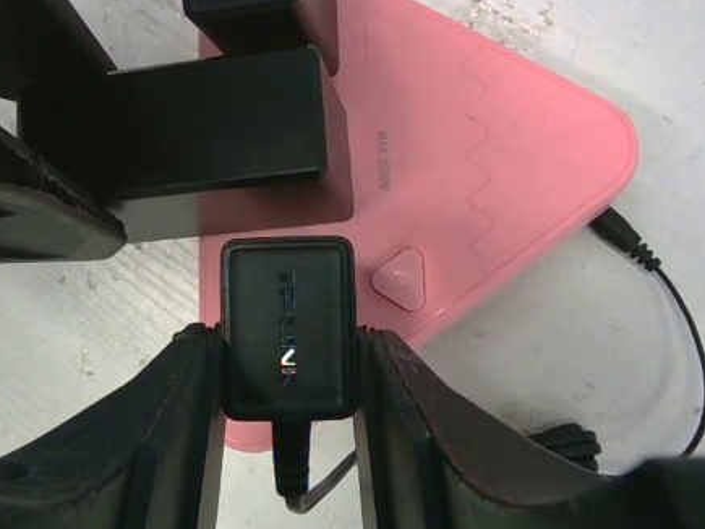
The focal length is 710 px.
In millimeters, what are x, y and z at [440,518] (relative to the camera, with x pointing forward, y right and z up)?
(68, 8, -24)

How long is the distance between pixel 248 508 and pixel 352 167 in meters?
0.131

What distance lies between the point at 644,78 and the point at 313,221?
11.9 cm

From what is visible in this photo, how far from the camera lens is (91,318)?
246 millimetres

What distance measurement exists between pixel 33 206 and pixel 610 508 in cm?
11.8

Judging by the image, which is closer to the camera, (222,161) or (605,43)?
(222,161)

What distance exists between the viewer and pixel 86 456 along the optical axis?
7.7 cm

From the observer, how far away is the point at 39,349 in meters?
0.249

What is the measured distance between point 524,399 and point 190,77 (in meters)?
0.150

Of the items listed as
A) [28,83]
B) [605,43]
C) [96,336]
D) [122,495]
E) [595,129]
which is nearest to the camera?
[122,495]

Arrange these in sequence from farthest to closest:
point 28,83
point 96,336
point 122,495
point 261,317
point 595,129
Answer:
point 96,336 → point 595,129 → point 28,83 → point 261,317 → point 122,495

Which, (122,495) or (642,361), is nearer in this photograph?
(122,495)

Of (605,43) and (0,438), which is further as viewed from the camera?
(0,438)

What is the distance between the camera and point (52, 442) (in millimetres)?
83

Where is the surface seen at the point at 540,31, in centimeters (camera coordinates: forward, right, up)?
(22.4, 5.9, 7.3)

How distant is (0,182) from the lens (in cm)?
11.3

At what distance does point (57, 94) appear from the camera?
151 mm

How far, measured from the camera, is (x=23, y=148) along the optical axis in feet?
0.405

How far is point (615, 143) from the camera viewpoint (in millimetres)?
176

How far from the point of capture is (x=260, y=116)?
0.145m

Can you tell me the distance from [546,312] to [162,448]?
168 millimetres

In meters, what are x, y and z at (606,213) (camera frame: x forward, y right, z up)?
(0.223, 0.078, 0.016)

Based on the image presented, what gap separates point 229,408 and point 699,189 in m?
0.167
